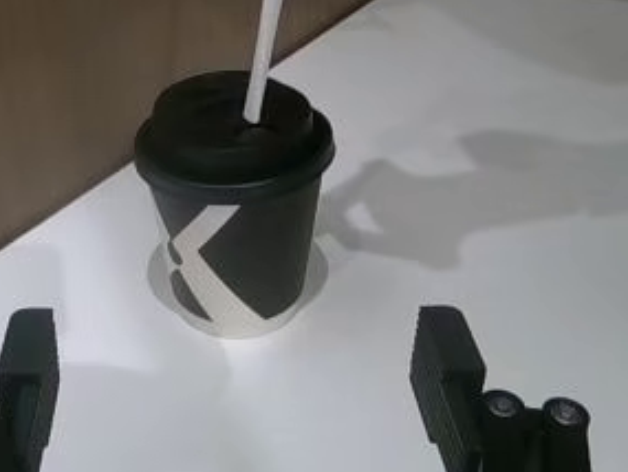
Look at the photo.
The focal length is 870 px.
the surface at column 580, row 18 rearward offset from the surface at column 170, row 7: 219 mm
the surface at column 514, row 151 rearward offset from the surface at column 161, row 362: 167 mm
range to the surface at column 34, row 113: 474 mm
